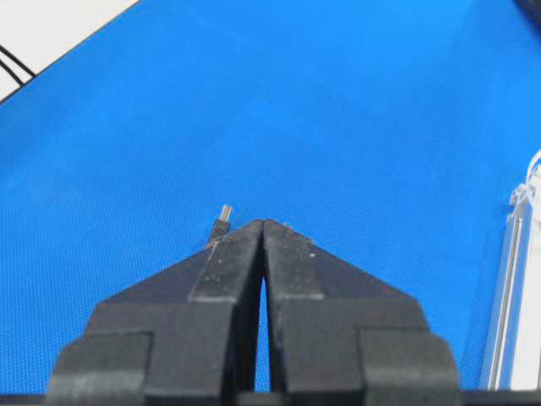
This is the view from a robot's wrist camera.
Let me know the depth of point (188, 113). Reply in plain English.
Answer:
The camera sees point (188, 113) at a depth of 34.2 cm.
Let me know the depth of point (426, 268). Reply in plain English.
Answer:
The camera sees point (426, 268) at a depth of 29.6 cm.
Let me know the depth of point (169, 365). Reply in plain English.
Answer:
The camera sees point (169, 365) at a depth of 7.8 cm.
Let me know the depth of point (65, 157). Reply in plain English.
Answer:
The camera sees point (65, 157) at a depth of 30.4 cm.
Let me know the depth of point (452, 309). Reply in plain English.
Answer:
The camera sees point (452, 309) at a depth of 28.1 cm.
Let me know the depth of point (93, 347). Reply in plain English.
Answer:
The camera sees point (93, 347) at a depth of 8.0 cm.
